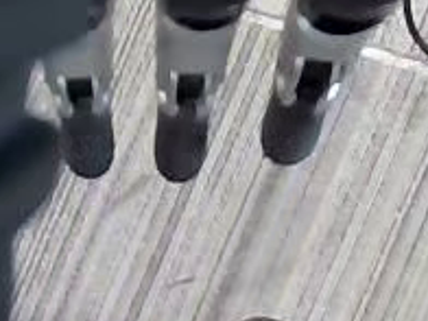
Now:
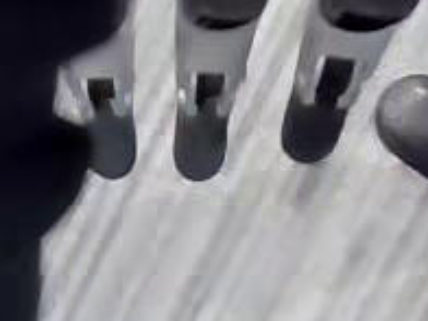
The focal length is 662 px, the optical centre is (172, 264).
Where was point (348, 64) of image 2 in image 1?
on the gripper
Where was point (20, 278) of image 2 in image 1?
on the gripper
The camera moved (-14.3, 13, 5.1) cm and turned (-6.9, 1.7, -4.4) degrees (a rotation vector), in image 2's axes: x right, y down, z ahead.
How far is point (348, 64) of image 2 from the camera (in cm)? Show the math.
Match in image 1: it moves with the camera, so can't triangulate
Estimated depth: about 14.7 cm
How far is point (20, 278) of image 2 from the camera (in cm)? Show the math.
Match in image 1: it moves with the camera, so can't triangulate
Estimated depth: about 6.0 cm
